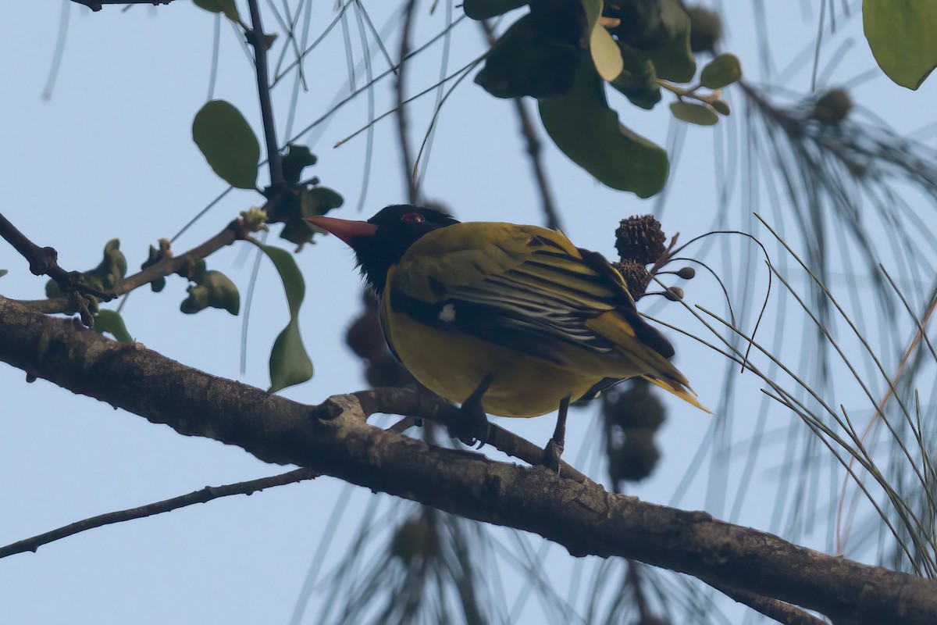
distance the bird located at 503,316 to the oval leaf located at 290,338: 97 mm
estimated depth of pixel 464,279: 694 mm
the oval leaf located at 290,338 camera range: 631 mm
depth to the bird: 649 mm
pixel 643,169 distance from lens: 597 mm
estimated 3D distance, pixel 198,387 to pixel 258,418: 28 mm
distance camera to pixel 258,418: 577 mm
